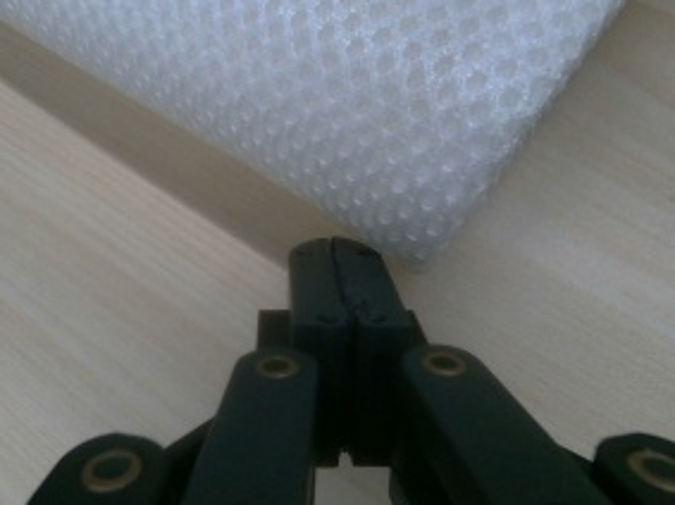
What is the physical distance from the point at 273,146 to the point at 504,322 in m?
0.07

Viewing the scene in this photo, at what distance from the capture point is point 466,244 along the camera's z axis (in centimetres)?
12.9

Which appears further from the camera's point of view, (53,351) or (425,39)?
(53,351)

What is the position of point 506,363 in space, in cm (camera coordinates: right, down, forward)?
(3.9, 2.6, 12.5)

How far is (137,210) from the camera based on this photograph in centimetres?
13.5

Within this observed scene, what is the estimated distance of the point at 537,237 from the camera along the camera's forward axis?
0.422ft

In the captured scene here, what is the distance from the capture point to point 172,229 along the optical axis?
0.436 feet

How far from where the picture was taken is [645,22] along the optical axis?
0.441 feet

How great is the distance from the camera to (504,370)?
0.410ft

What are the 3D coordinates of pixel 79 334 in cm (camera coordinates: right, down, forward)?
(-6.8, 2.2, 13.0)

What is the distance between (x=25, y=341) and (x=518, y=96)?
5.29 inches

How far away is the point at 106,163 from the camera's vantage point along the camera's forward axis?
138mm

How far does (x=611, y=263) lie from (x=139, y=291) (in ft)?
0.38

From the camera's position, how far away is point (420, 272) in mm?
128

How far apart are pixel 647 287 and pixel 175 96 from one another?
0.12 metres

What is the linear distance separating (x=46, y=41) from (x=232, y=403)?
11.3 centimetres

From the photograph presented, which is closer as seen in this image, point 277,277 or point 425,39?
point 425,39

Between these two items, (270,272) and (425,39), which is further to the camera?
(270,272)

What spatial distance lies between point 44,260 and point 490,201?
118 millimetres

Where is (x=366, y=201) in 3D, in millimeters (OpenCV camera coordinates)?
(5, -9, 93)

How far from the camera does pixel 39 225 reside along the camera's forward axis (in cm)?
13.7
